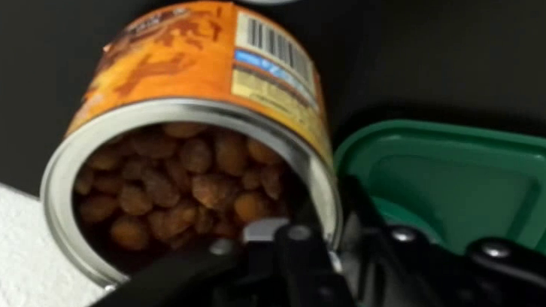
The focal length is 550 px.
Q1. Say the depth of the surface at [447, 159].
A1. It's 8 in away.

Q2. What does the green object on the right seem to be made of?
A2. It seems to be made of plastic.

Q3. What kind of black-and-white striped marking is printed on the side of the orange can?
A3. Barcode

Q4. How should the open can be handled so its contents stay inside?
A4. Tip it upright and keep it level.

Q5. distance from camera to the green lids at [465, 179]?
A5. 9 in or so.

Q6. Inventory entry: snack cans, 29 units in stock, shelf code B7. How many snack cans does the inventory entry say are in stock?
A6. The entry says there are 29 units in stock.

